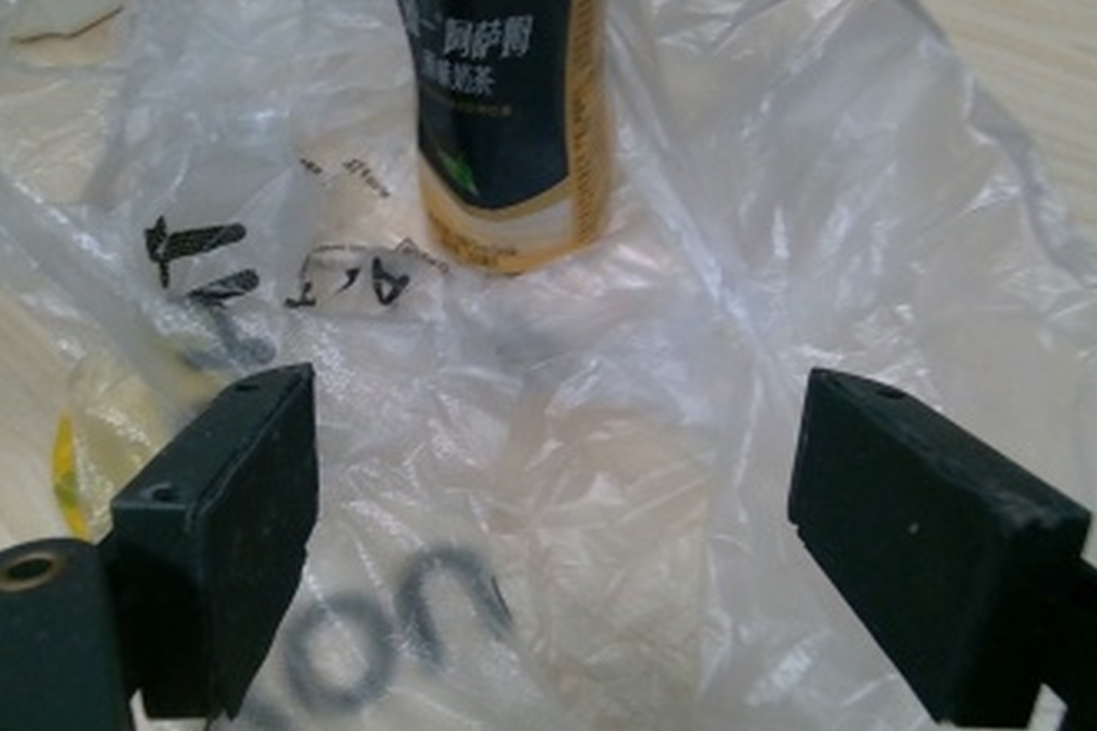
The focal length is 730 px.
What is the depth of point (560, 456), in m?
0.189
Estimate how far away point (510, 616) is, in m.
0.170
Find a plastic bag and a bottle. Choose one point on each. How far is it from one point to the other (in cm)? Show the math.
Plastic bag: at (566, 599), depth ≈ 17.1 cm
Bottle: at (503, 14), depth ≈ 15.5 cm
Difference in the image plane ≈ 13.2 cm
Depth difference = 17.1 - 15.5 = 1.6 cm
Straight-line distance = √(difference in the image plane² + depth difference²) = √(13.2² + 1.6²) = 13.3 cm
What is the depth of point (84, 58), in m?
0.307
